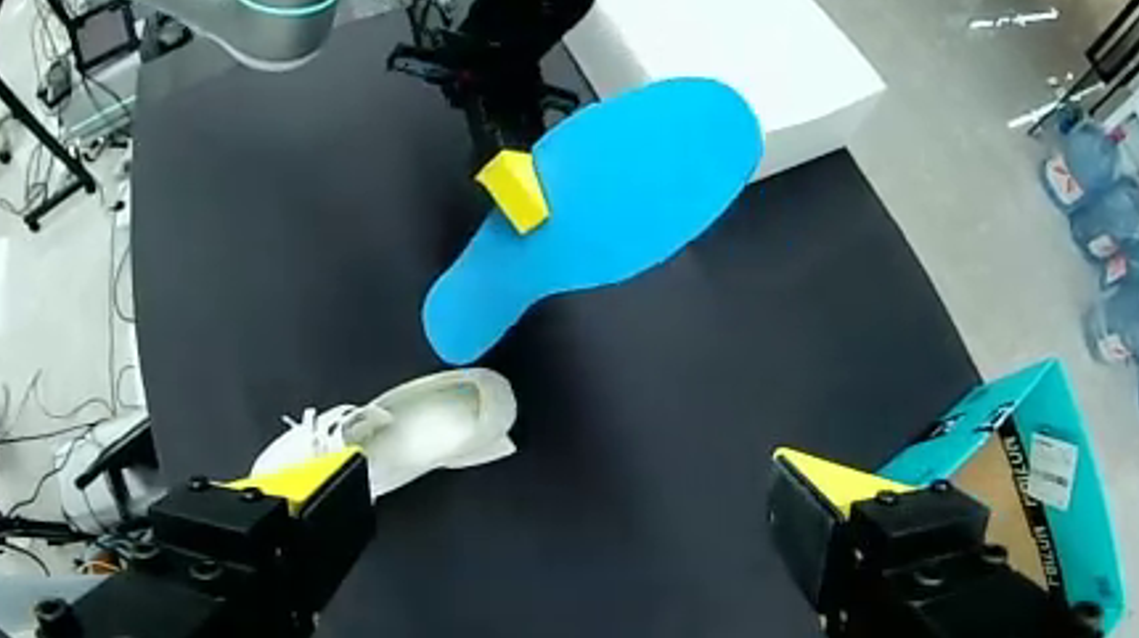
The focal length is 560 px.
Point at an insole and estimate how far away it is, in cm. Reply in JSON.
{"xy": [647, 162], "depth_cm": 25.1}
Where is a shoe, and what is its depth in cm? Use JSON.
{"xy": [441, 419], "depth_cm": 49.2}
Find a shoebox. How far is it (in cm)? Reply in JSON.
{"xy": [1013, 446], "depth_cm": 53.4}
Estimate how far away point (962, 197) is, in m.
1.738
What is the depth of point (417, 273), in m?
0.600
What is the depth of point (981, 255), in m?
1.637
